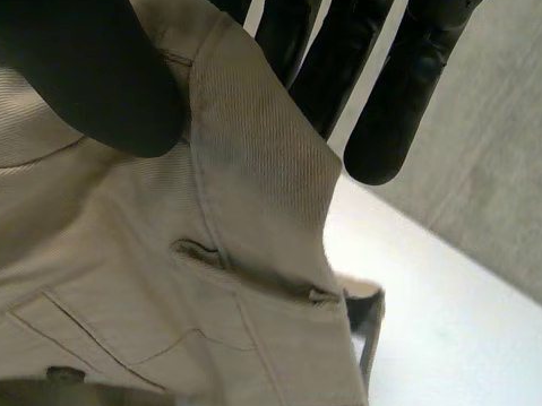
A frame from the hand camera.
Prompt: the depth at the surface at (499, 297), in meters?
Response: 0.607 metres

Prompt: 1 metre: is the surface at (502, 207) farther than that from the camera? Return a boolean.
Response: false

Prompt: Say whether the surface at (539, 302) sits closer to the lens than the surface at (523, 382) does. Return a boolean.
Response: false

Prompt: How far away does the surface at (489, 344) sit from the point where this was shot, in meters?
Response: 0.489 metres

